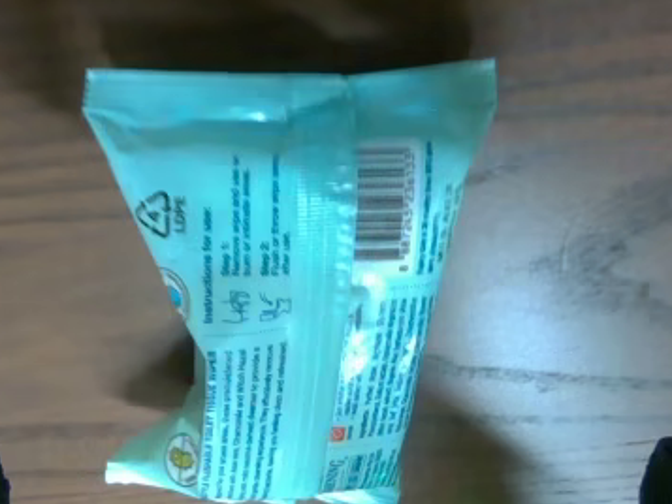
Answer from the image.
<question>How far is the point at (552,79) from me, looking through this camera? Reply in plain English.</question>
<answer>That's 14.4 centimeters.</answer>
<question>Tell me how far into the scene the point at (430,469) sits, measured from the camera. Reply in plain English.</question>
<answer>Close to 19.9 centimeters.</answer>
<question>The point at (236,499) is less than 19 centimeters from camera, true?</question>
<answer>yes</answer>
